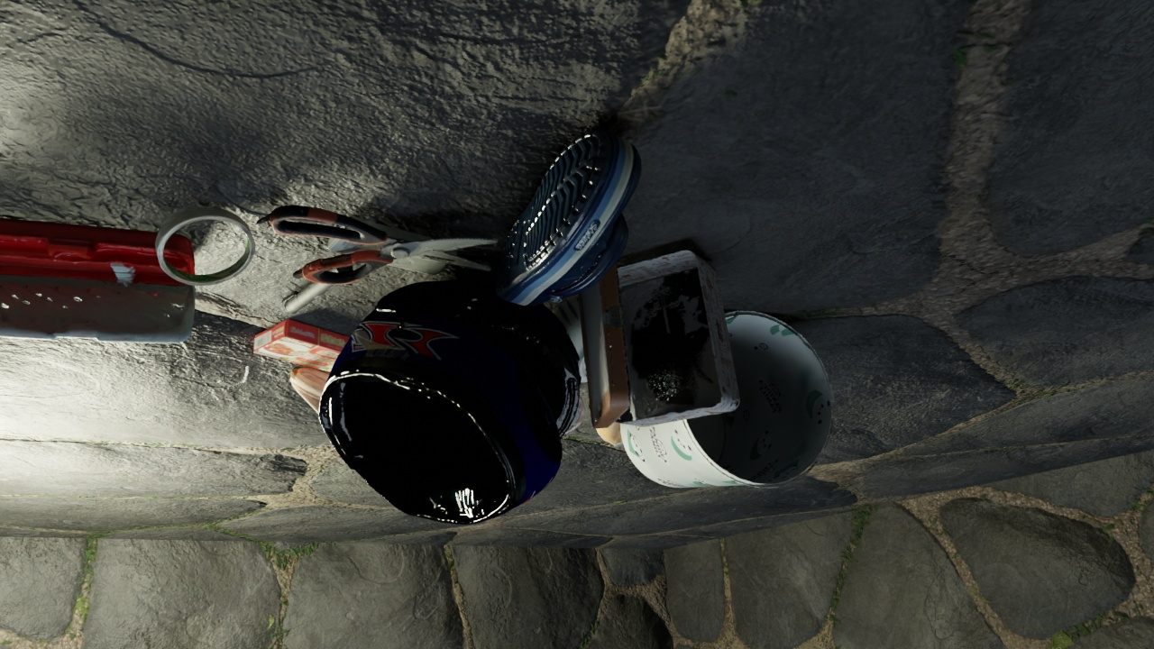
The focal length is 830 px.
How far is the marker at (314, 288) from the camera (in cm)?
91.6
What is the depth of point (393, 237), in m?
0.825
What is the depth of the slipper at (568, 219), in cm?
75.8
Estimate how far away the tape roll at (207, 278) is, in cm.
78.1
